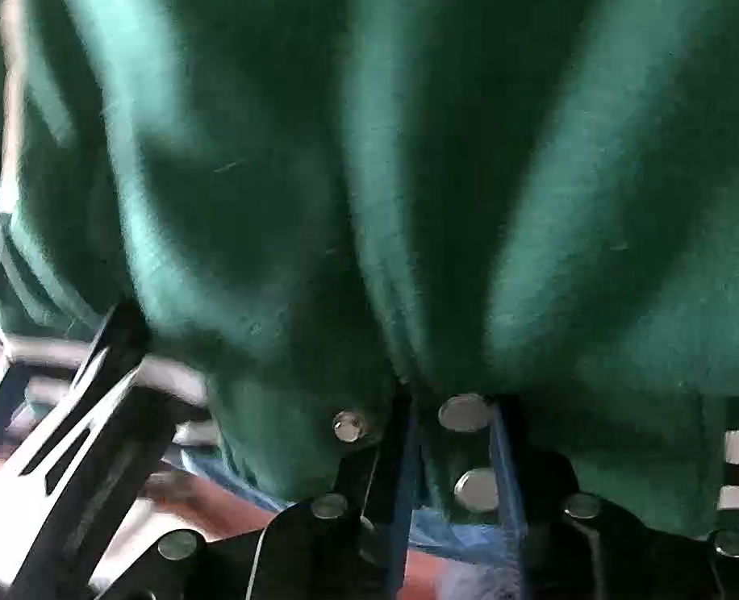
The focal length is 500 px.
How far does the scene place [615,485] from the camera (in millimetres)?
108

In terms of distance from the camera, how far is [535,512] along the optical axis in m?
0.07

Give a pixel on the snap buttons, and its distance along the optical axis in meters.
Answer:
[463,410], 0.112 meters

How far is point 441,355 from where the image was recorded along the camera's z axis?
11.0 centimetres

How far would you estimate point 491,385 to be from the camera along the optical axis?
11.2 centimetres

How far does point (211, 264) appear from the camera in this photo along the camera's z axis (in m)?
0.12

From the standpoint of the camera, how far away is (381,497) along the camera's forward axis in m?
0.08
